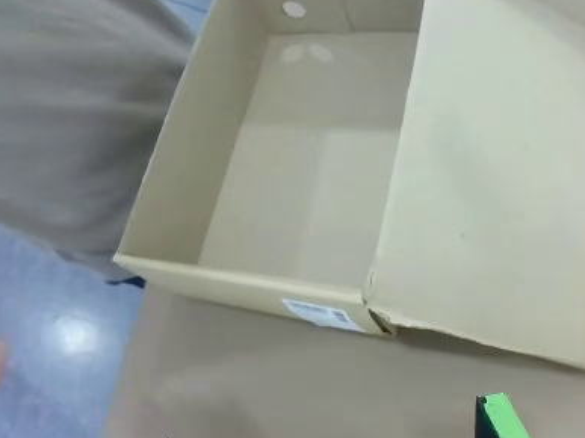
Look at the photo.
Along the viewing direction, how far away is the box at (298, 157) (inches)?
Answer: 21.7 in
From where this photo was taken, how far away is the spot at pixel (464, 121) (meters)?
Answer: 0.400 m
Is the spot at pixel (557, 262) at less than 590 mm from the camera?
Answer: yes
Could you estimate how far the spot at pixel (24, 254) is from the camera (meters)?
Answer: 2.026 m
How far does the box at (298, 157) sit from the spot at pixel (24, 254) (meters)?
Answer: 1.839 m
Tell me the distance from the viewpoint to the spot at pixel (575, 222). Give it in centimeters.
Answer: 40.4 cm
